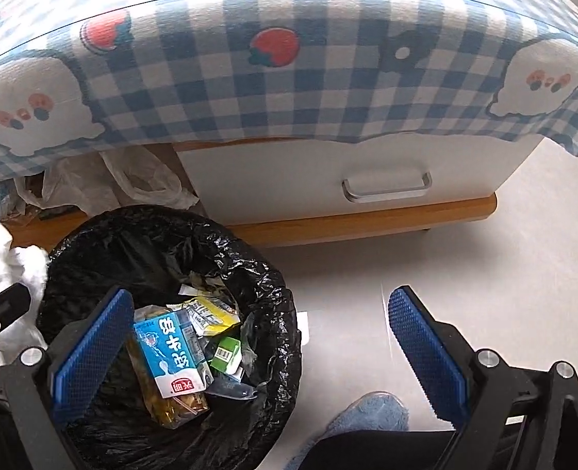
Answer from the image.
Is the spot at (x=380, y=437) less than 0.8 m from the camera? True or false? true
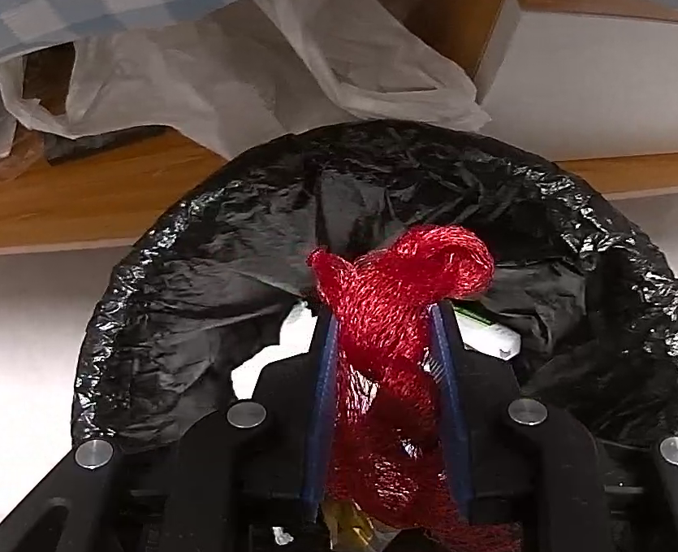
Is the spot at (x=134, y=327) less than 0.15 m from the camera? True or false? false
